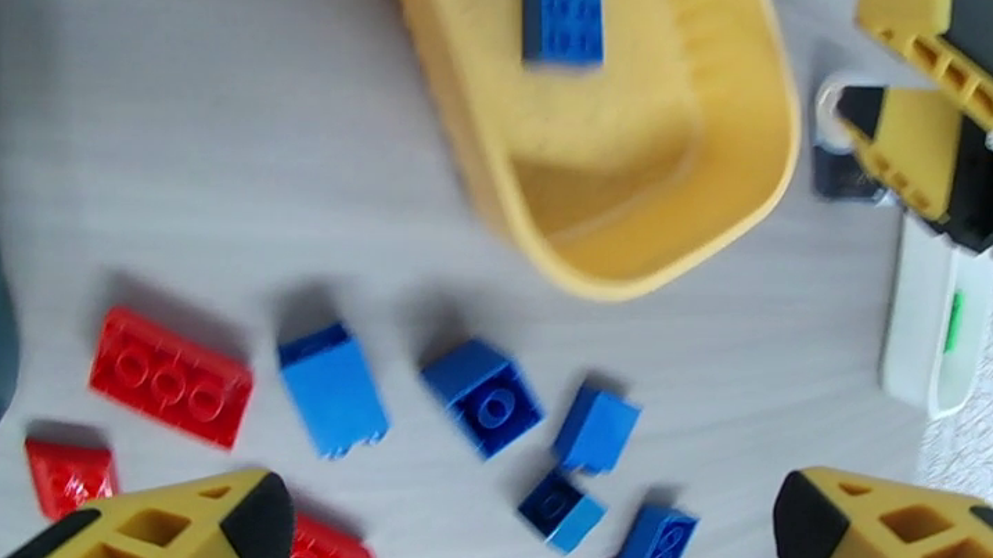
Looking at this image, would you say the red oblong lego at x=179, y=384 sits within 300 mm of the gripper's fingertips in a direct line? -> Yes.
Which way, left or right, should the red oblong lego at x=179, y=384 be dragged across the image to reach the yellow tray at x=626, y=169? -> Right.
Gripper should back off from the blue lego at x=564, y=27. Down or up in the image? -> Down.
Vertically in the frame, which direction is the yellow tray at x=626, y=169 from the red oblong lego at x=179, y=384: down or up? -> Up.
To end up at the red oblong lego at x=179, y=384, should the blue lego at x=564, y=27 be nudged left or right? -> Left.
